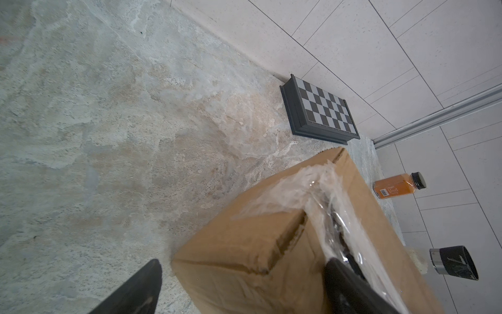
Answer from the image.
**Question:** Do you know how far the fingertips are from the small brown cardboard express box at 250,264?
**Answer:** 16 millimetres

